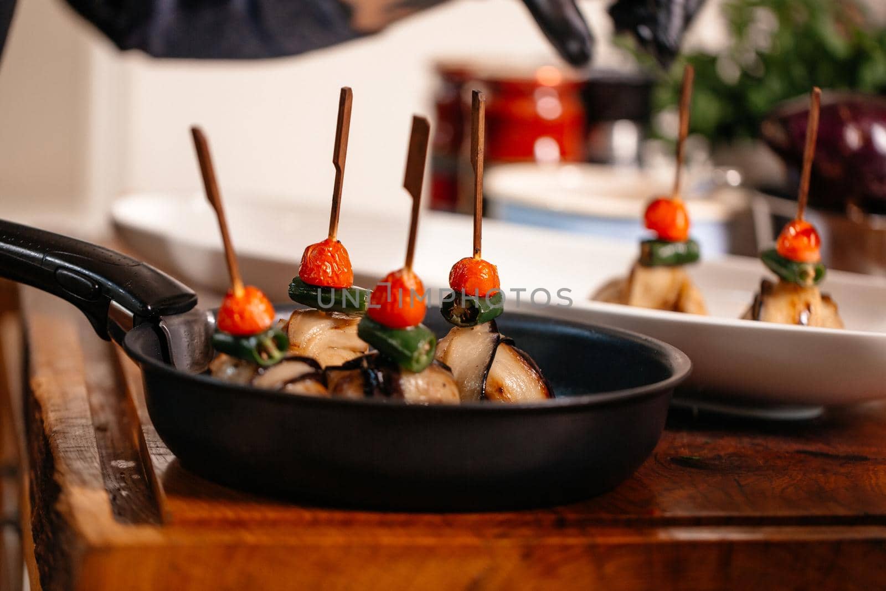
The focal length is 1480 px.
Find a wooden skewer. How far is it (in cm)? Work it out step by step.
Pixel: (217, 205)
Endpoints: (196, 126), (240, 294)
Size in pixels = sqrt((240 - 196)**2 + (294 - 126)**2) = 174 px
Actual size ~ 6.3 cm
Depth = focal length * actual size / size in pixels = 1480 * 6.3 / 174 = 53.6 cm
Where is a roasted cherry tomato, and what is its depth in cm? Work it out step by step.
Pixel: (398, 301)
Endpoints: (377, 322), (418, 278)
Size in pixels = sqrt((418 - 377)**2 + (322 - 278)**2) = 60 px
Actual size ~ 2.2 cm
Depth = focal length * actual size / size in pixels = 1480 * 2.2 / 60 = 54.3 cm
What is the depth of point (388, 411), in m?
0.52
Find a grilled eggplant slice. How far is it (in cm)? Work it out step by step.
Pixel: (392, 382)
Endpoints: (326, 375), (457, 387)
Size in pixels = sqrt((457 - 326)**2 + (387 - 375)**2) = 132 px
Actual size ~ 4.9 cm
Depth = focal length * actual size / size in pixels = 1480 * 4.9 / 132 = 54.9 cm
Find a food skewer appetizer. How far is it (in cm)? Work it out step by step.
Pixel: (478, 314)
Endpoints: (473, 93), (492, 399)
Size in pixels = sqrt((492 - 473)**2 + (399 - 93)**2) = 307 px
Actual size ~ 12.5 cm
Depth = focal length * actual size / size in pixels = 1480 * 12.5 / 307 = 60.3 cm
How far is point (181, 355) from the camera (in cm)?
61.4
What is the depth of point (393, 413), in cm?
51.6
